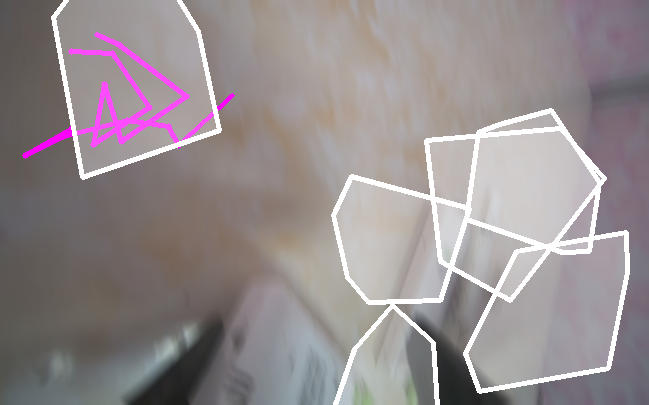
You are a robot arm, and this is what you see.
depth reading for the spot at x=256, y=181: 115 mm
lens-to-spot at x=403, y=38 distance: 163 mm
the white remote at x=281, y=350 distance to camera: 89 mm
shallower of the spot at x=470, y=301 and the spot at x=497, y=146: the spot at x=470, y=301
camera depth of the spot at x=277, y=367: 85 mm
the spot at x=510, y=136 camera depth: 291 mm
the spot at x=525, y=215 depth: 357 mm
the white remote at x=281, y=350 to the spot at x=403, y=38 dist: 196 mm
